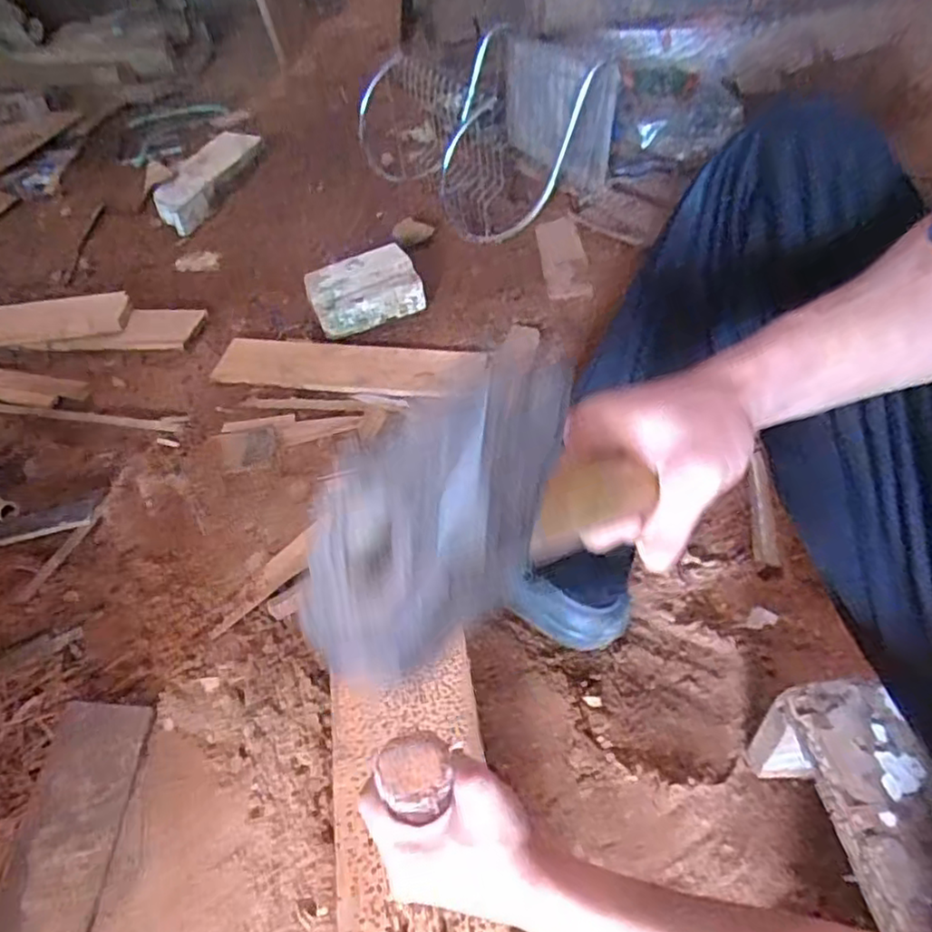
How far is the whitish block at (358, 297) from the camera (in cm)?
106.1
